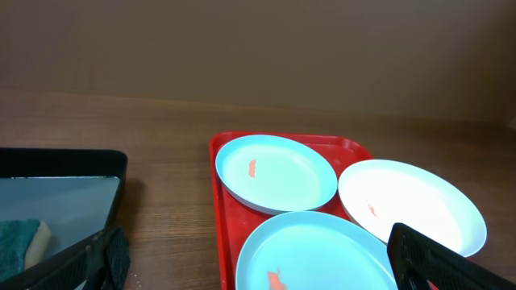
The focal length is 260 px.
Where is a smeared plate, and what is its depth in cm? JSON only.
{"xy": [278, 177], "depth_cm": 40.8}
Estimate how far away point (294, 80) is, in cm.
62.8
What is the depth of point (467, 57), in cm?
67.5
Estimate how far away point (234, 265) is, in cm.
27.2
